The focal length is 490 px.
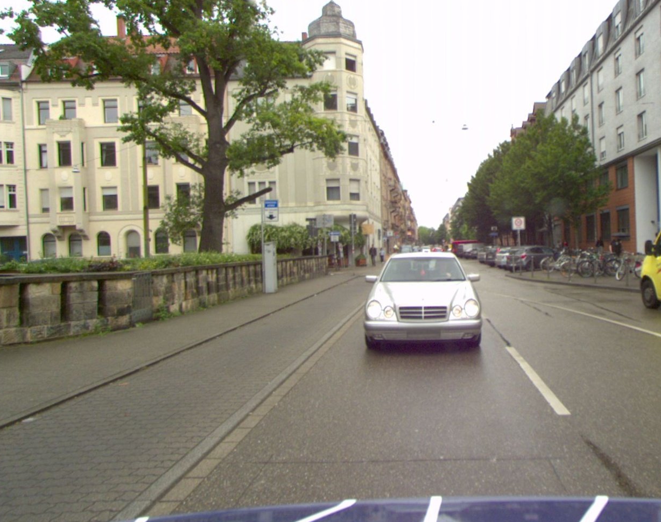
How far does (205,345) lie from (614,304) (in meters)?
10.2

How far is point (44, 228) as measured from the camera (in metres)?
46.1

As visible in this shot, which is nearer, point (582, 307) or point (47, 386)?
point (47, 386)

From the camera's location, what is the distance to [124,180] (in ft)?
146

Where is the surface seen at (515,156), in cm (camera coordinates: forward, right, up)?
(3988, 1624, 905)

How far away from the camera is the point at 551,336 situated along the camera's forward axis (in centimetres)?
825

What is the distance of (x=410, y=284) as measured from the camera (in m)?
9.18

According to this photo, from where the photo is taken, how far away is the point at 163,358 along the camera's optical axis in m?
8.24

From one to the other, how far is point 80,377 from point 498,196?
44478 millimetres

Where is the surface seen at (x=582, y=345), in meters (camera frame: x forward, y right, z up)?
(7.33, 4.15, -1.40)

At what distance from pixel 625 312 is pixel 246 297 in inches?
440

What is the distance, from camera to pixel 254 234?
1637 inches

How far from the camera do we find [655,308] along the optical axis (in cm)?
998

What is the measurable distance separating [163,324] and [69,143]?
126ft

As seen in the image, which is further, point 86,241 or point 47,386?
point 86,241

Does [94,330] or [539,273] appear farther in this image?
[539,273]

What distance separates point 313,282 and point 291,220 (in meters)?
19.2

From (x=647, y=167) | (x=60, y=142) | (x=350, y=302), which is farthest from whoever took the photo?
(x=60, y=142)

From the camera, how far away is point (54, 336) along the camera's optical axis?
9.38 metres

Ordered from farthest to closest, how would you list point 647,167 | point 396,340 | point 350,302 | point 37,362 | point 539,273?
1. point 647,167
2. point 539,273
3. point 350,302
4. point 37,362
5. point 396,340

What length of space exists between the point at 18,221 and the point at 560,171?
1691 inches

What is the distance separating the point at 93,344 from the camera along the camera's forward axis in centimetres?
969

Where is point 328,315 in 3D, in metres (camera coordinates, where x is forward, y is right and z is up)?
(12.31, 0.12, -1.33)
